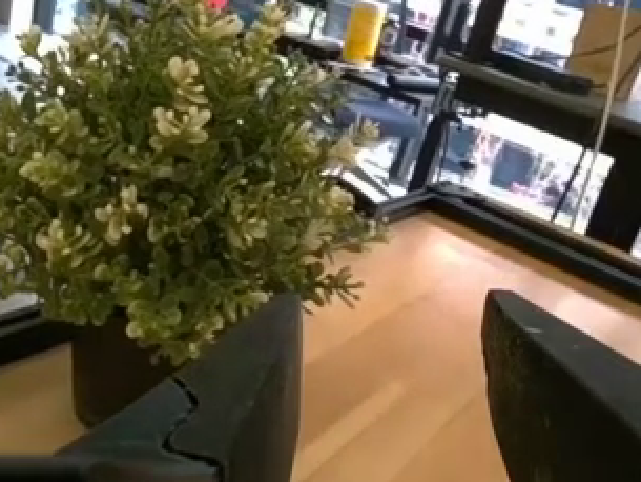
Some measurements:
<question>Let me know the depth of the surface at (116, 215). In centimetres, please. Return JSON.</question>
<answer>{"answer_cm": 24.3}</answer>
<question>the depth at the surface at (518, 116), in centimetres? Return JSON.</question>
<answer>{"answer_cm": 110.9}</answer>
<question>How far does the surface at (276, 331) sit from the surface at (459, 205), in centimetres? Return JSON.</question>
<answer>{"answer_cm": 78.3}</answer>
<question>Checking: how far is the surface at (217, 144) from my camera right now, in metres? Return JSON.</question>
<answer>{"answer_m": 0.269}</answer>
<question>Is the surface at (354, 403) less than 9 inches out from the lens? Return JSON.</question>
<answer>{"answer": false}</answer>
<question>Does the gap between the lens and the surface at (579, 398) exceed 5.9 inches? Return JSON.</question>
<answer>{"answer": false}</answer>
